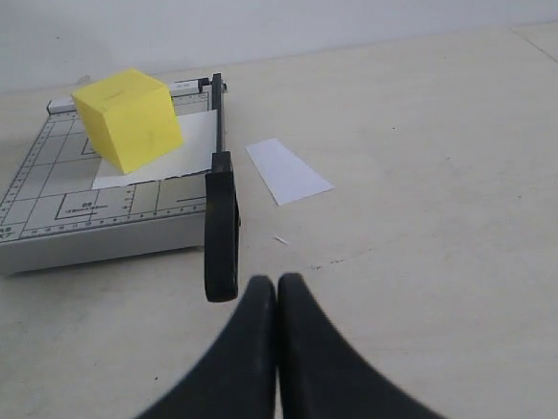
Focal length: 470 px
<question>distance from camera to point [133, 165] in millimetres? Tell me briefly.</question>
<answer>It's 412 millimetres away.</answer>
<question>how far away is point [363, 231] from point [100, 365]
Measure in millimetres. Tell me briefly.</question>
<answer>roughly 213 millimetres</answer>
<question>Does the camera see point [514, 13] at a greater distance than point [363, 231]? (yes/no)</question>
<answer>Yes</answer>
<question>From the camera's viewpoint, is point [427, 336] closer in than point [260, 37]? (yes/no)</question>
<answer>Yes</answer>
